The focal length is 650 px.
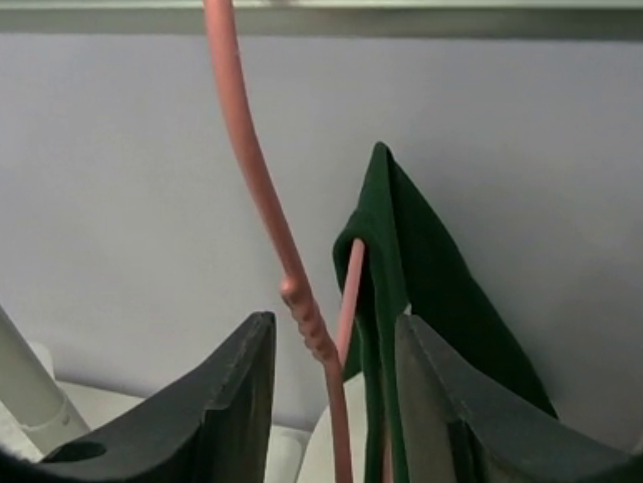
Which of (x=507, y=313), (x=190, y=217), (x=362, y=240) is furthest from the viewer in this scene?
(x=190, y=217)

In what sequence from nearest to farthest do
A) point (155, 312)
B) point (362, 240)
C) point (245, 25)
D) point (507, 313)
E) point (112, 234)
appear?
point (245, 25)
point (362, 240)
point (507, 313)
point (112, 234)
point (155, 312)

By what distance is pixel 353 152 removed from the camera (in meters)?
0.390

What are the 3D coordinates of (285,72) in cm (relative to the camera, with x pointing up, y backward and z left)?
(9.5, -36.6, 2.0)

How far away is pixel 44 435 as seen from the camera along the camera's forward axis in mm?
272

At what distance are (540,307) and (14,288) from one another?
51.1 centimetres

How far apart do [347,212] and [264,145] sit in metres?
0.069

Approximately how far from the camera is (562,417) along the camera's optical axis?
0.505 m

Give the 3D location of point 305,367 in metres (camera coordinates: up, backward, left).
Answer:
(-0.112, -0.580, 0.014)

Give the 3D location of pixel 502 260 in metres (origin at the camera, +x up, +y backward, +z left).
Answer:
(-0.012, -0.410, -0.115)

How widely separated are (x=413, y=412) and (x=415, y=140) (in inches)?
10.68

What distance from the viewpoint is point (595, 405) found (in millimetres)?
481

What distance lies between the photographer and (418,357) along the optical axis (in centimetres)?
11.3

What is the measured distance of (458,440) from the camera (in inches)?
3.09

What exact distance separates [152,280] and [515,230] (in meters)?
0.316

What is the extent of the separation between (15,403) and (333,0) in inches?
9.03

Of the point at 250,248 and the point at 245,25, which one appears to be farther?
the point at 250,248

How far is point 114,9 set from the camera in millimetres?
105

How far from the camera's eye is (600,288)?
1.310 ft

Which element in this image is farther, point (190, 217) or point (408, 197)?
point (190, 217)

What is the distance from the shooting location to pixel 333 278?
18.79 inches

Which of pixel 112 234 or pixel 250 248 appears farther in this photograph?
pixel 112 234

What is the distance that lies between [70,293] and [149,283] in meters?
0.109
